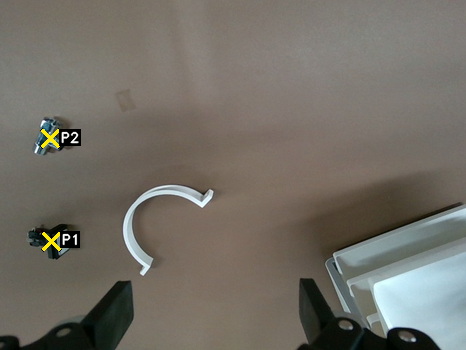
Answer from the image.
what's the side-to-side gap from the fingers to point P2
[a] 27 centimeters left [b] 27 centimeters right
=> a
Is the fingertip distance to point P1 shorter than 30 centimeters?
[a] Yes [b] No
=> b
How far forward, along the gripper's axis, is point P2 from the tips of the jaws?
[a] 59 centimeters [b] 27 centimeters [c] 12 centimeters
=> b
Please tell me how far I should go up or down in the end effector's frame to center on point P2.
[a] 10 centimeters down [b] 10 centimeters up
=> b
